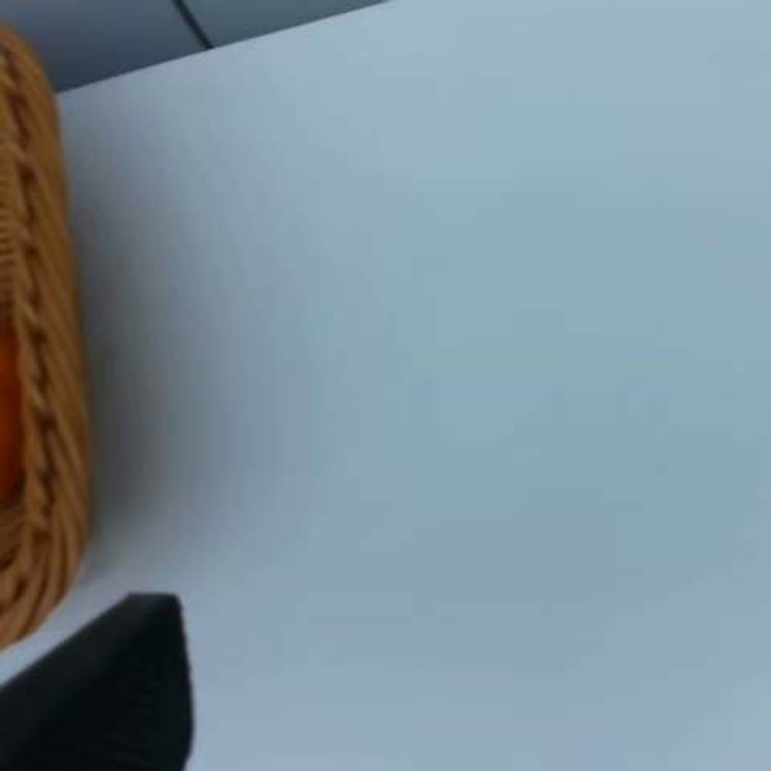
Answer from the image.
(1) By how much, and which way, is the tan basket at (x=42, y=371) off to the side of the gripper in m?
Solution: For the tan basket at (x=42, y=371): 0.134 meters to the left.
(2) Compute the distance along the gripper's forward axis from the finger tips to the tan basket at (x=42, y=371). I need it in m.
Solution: 0.168 meters along the approach axis.
